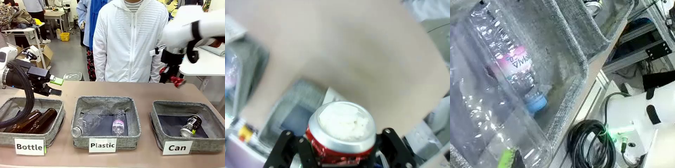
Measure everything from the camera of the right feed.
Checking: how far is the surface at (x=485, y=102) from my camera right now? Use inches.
Approximately 16.3 inches

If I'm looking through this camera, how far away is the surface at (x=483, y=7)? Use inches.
Approximately 17.9 inches

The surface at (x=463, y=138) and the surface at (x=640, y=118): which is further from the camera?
The surface at (x=640, y=118)

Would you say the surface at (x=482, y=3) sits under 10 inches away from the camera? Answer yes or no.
No

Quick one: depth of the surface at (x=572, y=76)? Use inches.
Approximately 19.4 inches

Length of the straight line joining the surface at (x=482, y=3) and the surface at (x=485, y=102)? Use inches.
Approximately 6.2 inches

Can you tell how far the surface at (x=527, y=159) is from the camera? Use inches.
Approximately 14.4 inches

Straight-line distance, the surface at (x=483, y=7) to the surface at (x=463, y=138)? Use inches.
Approximately 8.1 inches

